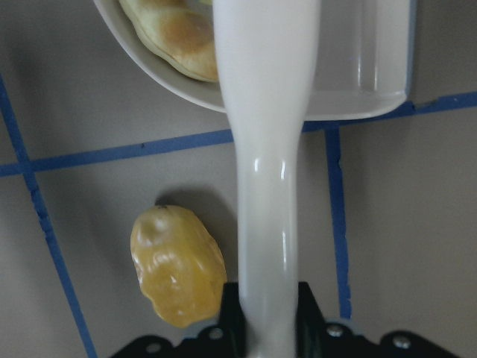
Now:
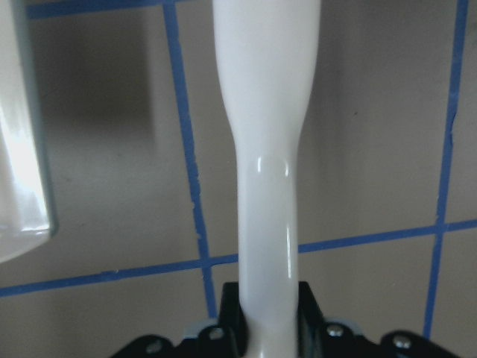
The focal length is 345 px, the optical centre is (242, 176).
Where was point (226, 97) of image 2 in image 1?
moved
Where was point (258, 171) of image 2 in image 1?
moved
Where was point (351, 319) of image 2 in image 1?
out of view
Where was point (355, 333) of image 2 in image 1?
on the gripper
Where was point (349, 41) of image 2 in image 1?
out of view
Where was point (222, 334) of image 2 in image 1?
on the gripper
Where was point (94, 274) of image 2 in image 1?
out of view
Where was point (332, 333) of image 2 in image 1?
on the gripper
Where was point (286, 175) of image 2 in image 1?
moved
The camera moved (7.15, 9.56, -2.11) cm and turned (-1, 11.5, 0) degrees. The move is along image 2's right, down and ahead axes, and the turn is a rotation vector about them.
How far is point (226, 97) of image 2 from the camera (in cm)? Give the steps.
Match in image 1: it moved, so can't triangulate
Depth ≈ 13.0 cm
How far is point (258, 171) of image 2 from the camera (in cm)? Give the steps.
Match in image 1: it moved, so can't triangulate
Depth ≈ 12.6 cm
